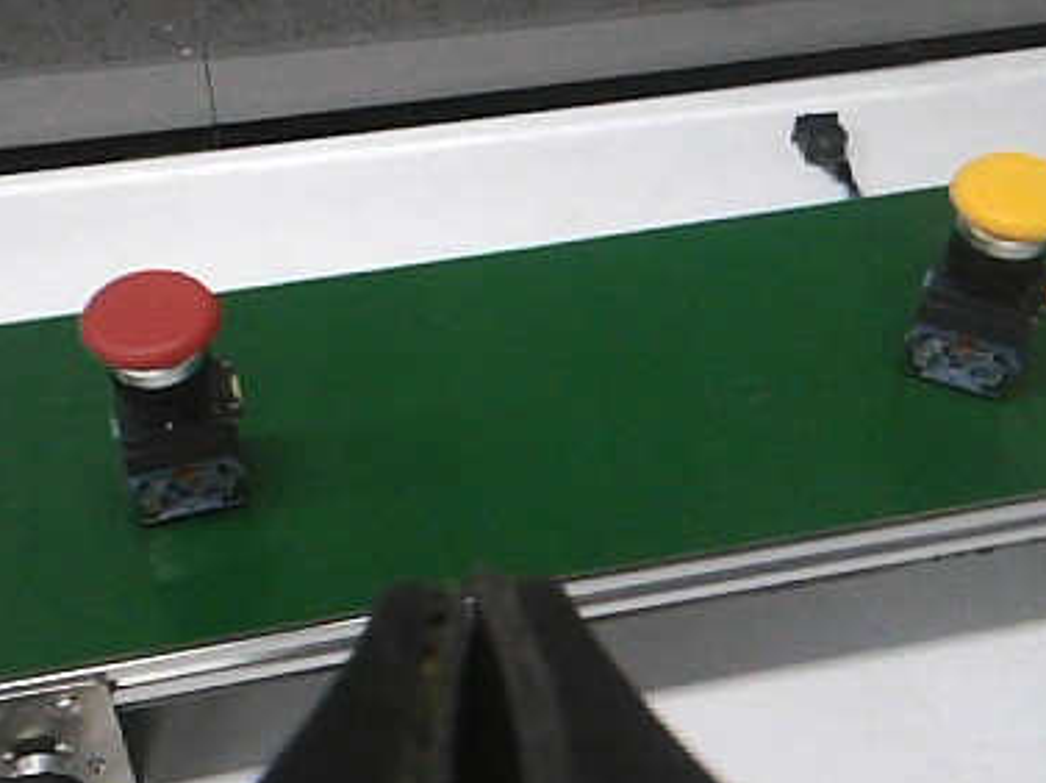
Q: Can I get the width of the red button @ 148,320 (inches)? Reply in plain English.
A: The red button @ 148,320: about 1.5 inches.
